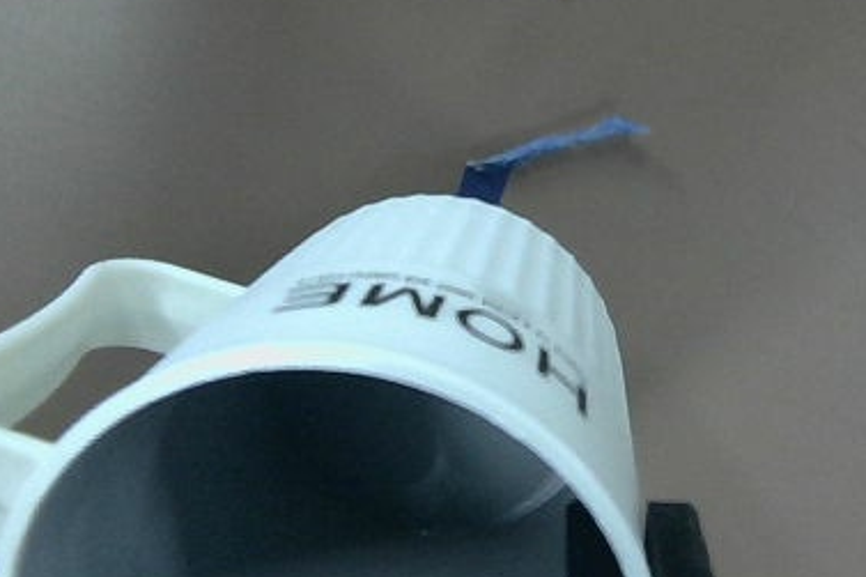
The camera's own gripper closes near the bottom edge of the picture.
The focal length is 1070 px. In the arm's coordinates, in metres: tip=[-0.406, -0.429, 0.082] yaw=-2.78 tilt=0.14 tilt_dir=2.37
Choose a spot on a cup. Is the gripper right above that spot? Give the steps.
Cup: at (334, 483)
Spot straight below the gripper: (577, 345)
Gap right in the image ~ -0.055 m
Gap up in the image ~ -0.020 m
Image right, in the arm's axes = (cos(yaw), sin(yaw)) = (cos(-2.78), sin(-2.78)) = (-0.935, -0.354)
Image up, in the arm's axes = (-sin(yaw), cos(yaw)) = (0.354, -0.935)
Move = gap right * image right + gap up * image up = -0.055 * (-0.935, -0.354) + (-0.020) * (0.354, -0.935) = (0.044, 0.038) m
New position = tip + move = (-0.406, -0.429) + (0.044, 0.038) = (-0.362, -0.391) m
Length of the move = sqrt(0.044**2 + 0.038**2) = 0.058 m
Lined up (within 0.02 m)? 0.058 >= 0.02, so no
